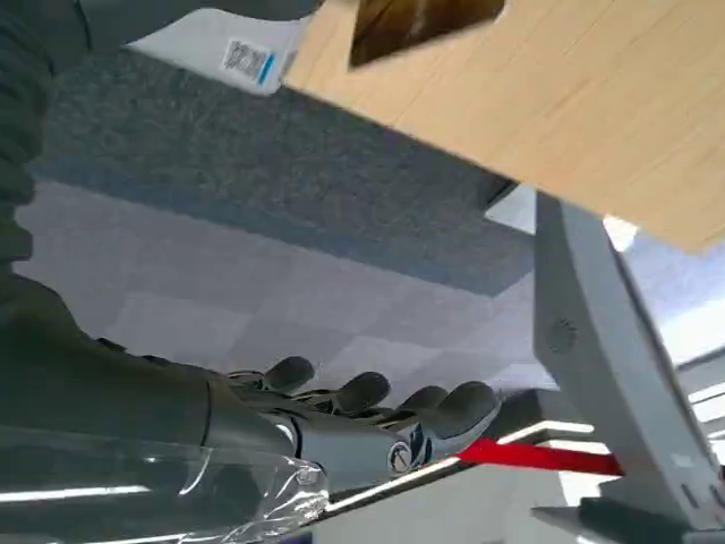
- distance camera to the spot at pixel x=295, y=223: 64.8 inches
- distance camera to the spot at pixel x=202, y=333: 85.7 inches
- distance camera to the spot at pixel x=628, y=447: 41.0 inches
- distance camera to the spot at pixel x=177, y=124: 50.7 inches
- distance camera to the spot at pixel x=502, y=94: 13.6 inches
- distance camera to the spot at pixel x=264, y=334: 88.1 inches
